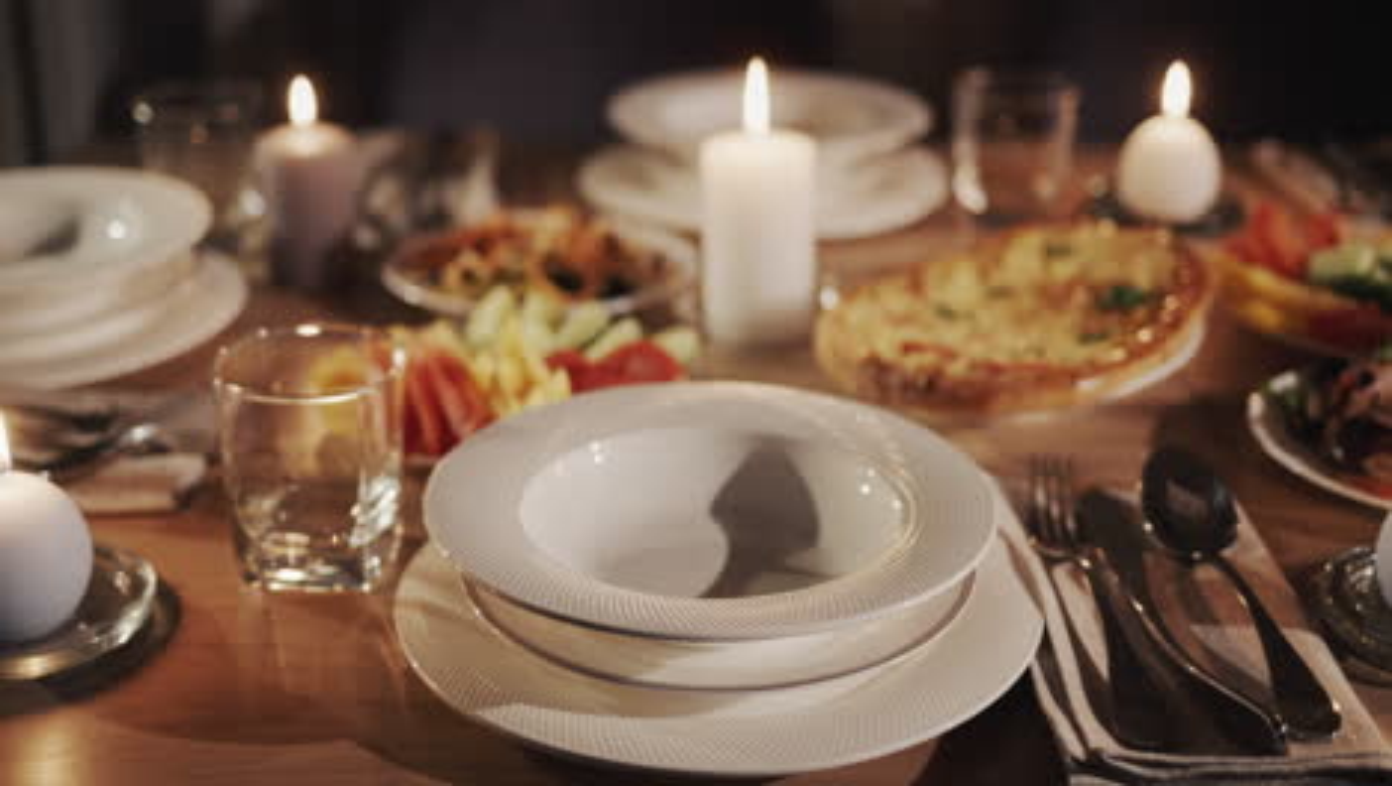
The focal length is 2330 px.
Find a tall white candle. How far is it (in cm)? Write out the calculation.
Pixel: (759, 227)
Edge pixels: (756, 58), (759, 340)
Size in pixels = sqrt((759 - 756)^2 + (340 - 58)^2) = 282 px
Actual size: about 16.4 cm
Distance from the camera = focal length * actual size / size in pixels = 2330 * 16.4 / 282 = 135.5 cm
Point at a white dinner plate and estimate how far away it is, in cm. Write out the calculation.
Pixel: (718, 716)
Edge pixels: (414, 668), (1009, 686)
Size in pixels = sqrt((1009 - 414)^2 + (686 - 668)^2) = 595 px
Actual size: about 24.0 cm
Distance from the camera = focal length * actual size / size in pixels = 2330 * 24.0 / 595 = 94.0 cm
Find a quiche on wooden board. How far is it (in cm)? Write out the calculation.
Pixel: (1021, 323)
Edge pixels: (819, 355), (1212, 287)
Size in pixels = sqrt((1212 - 819)^2 + (355 - 287)^2) = 399 px
Actual size: about 22.3 cm
Distance from the camera = focal length * actual size / size in pixels = 2330 * 22.3 / 399 = 130.2 cm
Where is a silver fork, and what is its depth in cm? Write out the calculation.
Pixel: (1137, 635)
Edge pixels: (1030, 459), (1265, 754)
Size in pixels = sqrt((1265 - 1030)^2 + (754 - 459)^2) = 377 px
Actual size: about 15.8 cm
Distance from the camera = focal length * actual size / size in pixels = 2330 * 15.8 / 377 = 97.6 cm
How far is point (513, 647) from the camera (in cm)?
97.6
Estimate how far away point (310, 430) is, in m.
1.052
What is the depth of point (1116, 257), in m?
1.395
